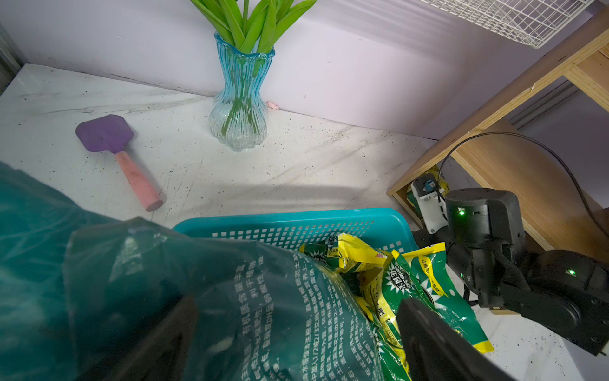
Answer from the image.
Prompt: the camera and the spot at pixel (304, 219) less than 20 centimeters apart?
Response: No.

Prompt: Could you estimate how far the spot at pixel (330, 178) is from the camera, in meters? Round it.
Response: The depth is 0.48 meters.

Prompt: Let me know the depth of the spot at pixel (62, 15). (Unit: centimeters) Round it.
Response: About 35 centimeters from the camera.

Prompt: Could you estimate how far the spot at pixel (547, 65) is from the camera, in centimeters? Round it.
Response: The depth is 30 centimeters.

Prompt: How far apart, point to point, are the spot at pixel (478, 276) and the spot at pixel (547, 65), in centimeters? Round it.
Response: The distance is about 30 centimeters.

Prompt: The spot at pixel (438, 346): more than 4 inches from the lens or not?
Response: No.

